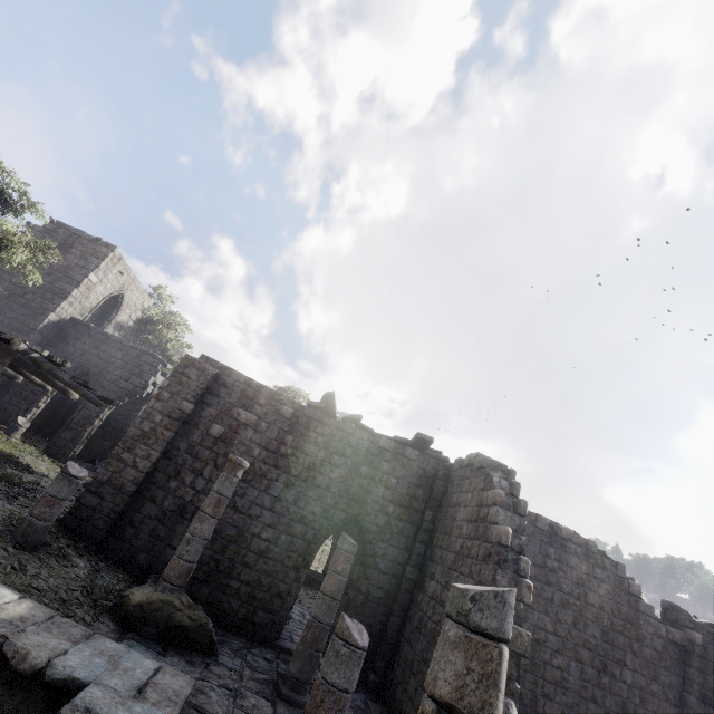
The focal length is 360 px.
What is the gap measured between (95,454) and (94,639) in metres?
17.5

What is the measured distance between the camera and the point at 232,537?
1116 centimetres

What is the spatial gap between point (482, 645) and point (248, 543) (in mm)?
10301

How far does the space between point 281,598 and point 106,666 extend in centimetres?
617

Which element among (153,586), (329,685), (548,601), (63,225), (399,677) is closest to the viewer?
(329,685)

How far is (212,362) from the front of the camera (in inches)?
518

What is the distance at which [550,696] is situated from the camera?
35.7 feet

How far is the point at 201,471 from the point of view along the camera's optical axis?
461 inches

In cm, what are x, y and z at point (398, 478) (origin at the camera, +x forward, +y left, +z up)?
(1272, -149, -431)

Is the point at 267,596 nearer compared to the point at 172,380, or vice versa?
the point at 267,596

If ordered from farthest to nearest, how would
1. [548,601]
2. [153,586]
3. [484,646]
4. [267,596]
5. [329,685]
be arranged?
[548,601]
[267,596]
[153,586]
[329,685]
[484,646]

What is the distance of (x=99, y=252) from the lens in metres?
20.5

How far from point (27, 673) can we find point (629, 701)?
1576 centimetres

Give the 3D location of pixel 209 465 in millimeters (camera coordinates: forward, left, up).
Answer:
(11828, 4898, -3604)

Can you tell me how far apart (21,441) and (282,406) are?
12.9 m

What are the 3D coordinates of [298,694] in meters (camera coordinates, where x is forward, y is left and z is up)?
(7.57, 1.24, -7.15)

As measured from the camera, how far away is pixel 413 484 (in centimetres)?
1271

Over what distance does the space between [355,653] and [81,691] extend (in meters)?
3.63

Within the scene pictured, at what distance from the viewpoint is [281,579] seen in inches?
430

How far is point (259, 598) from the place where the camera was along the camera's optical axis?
10.6 metres

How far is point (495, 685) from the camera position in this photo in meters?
2.49

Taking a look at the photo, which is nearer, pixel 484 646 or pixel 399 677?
pixel 484 646

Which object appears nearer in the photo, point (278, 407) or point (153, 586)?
point (153, 586)
